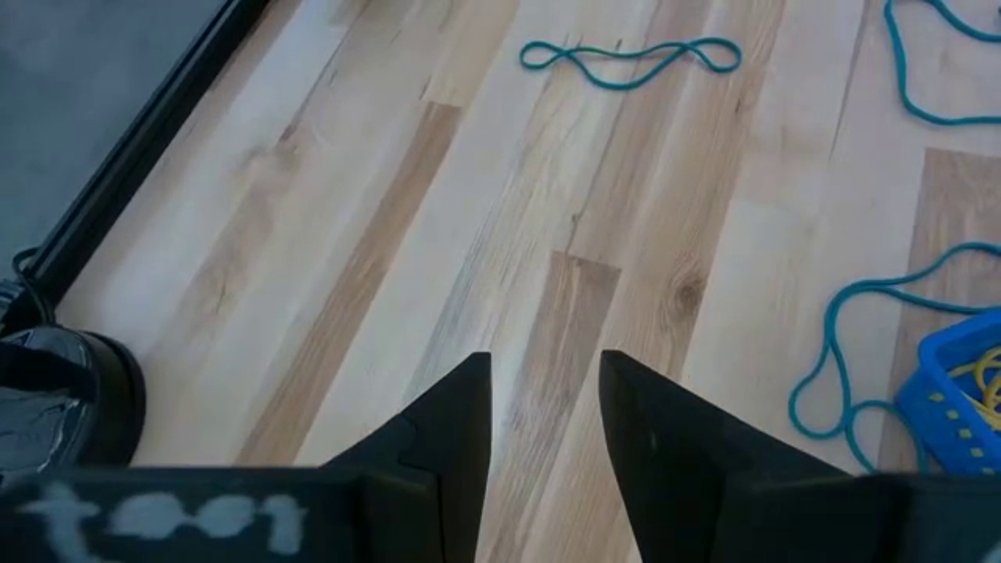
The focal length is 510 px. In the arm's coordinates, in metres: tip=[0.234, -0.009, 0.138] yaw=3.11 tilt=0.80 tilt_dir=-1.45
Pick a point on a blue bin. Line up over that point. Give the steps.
Blue bin: at (961, 440)
Spot straight below the gripper: (573, 458)
Offset right in the image ~ 0.144 m
Offset up in the image ~ 0.000 m
Image right, in the arm's axes = (cos(yaw), sin(yaw)) = (cos(3.11), sin(3.11)) = (-1.000, 0.032)
Image up, in the arm's axes = (-sin(yaw), cos(yaw)) = (-0.032, -1.000)
Move = offset right * image right + offset up * image up = 0.144 * (-1.000, 0.032) + 0.000 * (-0.032, -1.000) = (-0.144, 0.005) m
Target = tip + move = (0.234, -0.009) + (-0.144, 0.005) = (0.090, -0.004) m
Distance to move = sqrt((-0.144)**2 + 0.005**2) = 0.144 m
Already lined up (within 0.02 m)? 0.144 >= 0.02, so no
